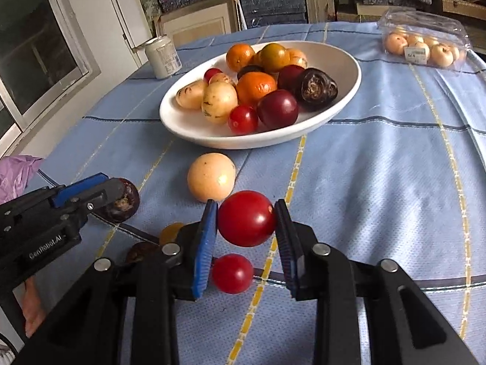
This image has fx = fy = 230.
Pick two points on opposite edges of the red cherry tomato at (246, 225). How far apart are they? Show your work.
True span: about 2.9 cm
Edges: (246, 190), (246, 246)
Span in pixels = 246 - 190 = 56 px
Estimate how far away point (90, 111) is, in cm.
44.1
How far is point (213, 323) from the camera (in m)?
0.118
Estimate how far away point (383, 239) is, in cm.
12.8
